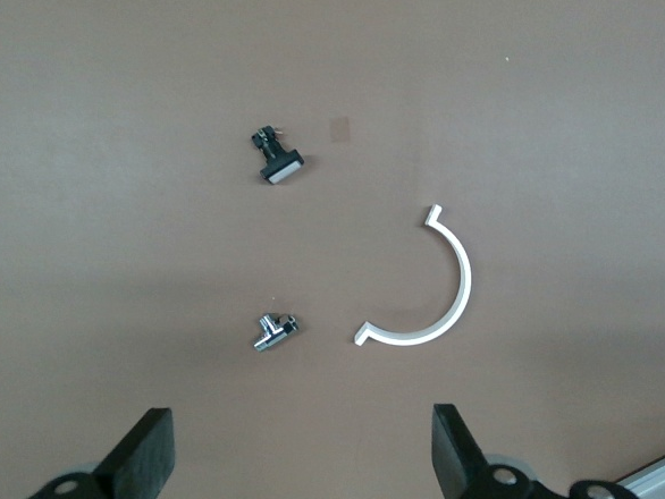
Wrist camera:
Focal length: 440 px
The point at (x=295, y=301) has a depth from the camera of 21.6 inches.
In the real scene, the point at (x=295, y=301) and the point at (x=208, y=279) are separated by 4.4 inches, point to point.
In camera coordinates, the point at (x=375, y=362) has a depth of 21.8 inches.
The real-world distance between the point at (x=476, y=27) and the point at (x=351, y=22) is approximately 5.8 inches.
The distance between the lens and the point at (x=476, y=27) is 20.1 inches.
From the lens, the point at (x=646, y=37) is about 19.9 inches away.
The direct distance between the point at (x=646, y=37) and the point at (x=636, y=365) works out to 15.5 inches.
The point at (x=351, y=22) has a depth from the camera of 20.3 inches.
